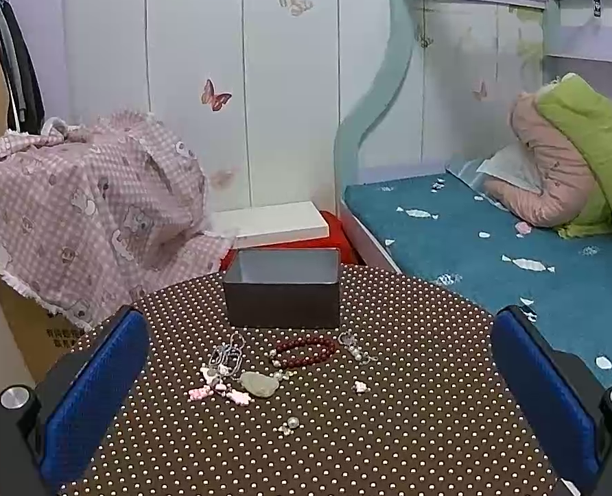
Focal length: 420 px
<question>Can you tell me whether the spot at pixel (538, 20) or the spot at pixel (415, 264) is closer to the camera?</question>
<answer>spot at pixel (415, 264)</answer>
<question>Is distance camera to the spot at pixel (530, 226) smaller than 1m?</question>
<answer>No</answer>
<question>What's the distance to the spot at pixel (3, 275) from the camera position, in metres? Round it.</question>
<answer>0.9</answer>
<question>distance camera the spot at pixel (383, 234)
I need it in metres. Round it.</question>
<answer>1.4</answer>
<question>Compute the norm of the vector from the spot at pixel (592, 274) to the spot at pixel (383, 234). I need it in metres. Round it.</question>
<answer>0.7</answer>
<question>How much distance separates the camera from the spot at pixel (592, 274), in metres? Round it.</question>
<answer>1.1</answer>
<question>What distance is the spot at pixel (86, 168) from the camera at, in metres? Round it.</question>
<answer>0.9</answer>
